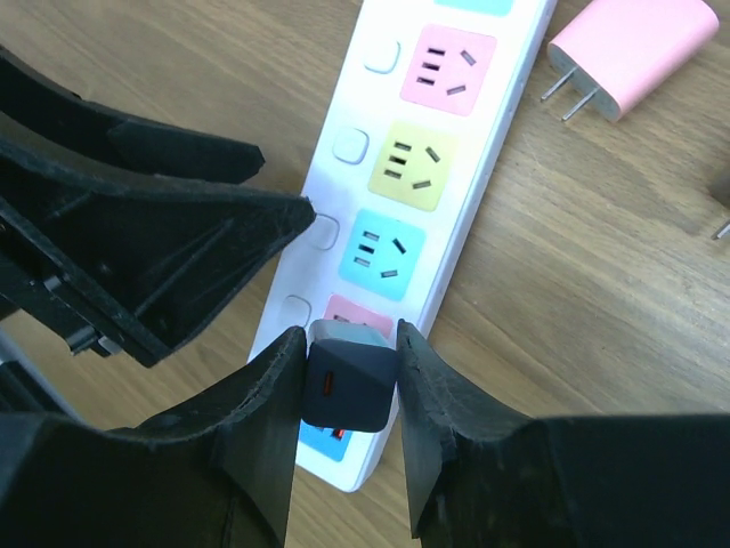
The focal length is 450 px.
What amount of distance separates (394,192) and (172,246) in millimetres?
95

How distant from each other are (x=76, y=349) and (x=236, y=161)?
0.115 meters

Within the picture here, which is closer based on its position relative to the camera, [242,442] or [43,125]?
[242,442]

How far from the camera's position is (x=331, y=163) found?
0.693 ft

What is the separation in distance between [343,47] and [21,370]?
1.064 feet

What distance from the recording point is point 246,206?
0.165 meters

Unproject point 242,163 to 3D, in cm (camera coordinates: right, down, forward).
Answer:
(-6.3, -5.8, 22.8)

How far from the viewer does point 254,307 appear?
10.32 inches

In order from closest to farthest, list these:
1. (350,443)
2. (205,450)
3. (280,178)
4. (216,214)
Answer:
(205,450) → (216,214) → (350,443) → (280,178)

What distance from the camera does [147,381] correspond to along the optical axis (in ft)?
0.958

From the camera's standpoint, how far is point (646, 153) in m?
0.193

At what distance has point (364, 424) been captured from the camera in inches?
5.46

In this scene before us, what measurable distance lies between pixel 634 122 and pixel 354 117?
0.404ft

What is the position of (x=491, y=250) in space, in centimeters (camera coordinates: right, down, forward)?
(6.0, -1.3, 21.7)

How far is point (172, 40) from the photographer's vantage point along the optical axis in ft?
0.908

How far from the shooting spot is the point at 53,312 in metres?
0.148

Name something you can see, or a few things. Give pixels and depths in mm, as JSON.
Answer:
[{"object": "grey plug", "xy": [348, 394], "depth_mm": 137}, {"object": "power strip", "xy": [383, 103], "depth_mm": 201}]

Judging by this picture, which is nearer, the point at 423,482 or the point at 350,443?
the point at 423,482
